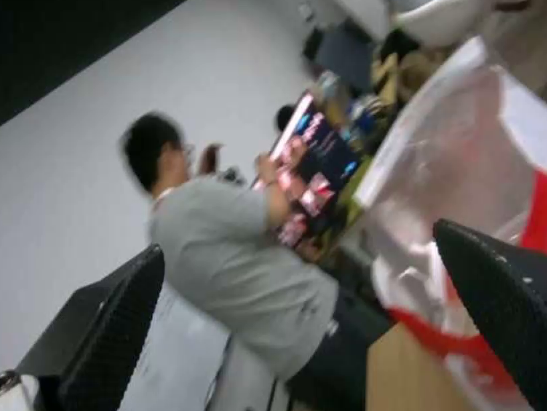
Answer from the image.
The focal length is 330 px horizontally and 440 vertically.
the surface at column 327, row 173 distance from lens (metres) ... 1.65
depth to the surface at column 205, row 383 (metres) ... 2.48
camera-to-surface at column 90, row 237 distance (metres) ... 2.62
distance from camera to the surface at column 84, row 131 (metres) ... 3.00
